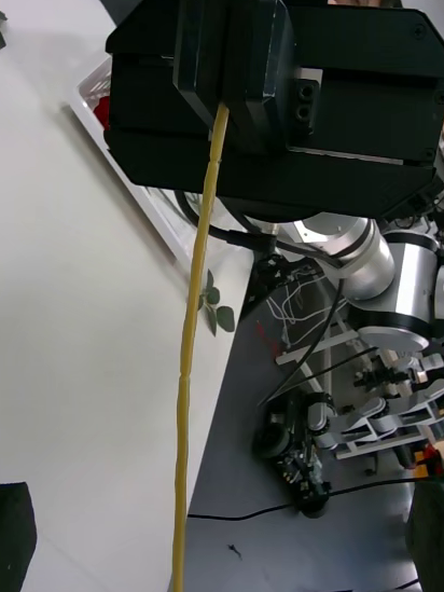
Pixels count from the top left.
<question>Of the two, the point at (220, 463) and the point at (385, 180), which is closest to the camera?</question>
<answer>The point at (385, 180).</answer>
<question>Of the two, the point at (40, 53) and the point at (77, 251), which is closest to the camera?</question>
<answer>The point at (77, 251).</answer>
<question>Of the two, the point at (105, 289) and the point at (356, 498), which is closest to the camera?</question>
<answer>The point at (105, 289).</answer>
<question>How much distance separates the camera from the point at (78, 136), in cm? Roughly is fine. Write numbers in words.</question>
<answer>Sixty-four centimetres.</answer>
